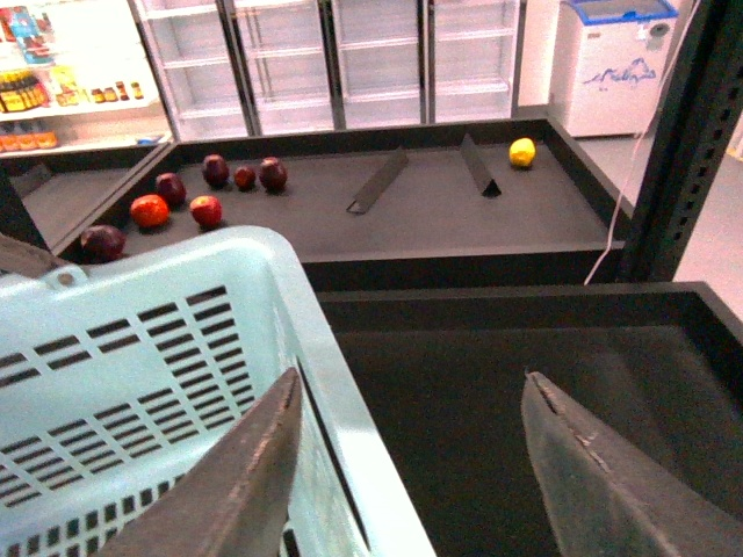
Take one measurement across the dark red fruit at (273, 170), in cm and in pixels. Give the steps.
True size ~ 9.5 cm
Edge pixels: (273, 157), (273, 193)
Apparent size = 193 - 157 = 36 px
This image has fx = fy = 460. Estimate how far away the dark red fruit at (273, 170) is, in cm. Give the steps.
Distance = focal length * true size / apparent size = 460 * 9.5 / 36 = 121.4 cm
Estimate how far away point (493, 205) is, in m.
1.087
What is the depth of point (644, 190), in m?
0.693
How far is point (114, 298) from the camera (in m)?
0.272
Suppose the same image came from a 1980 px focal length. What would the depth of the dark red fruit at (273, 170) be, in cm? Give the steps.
Distance = focal length * true size / apparent size = 1980 * 9.5 / 36 = 522.5 cm
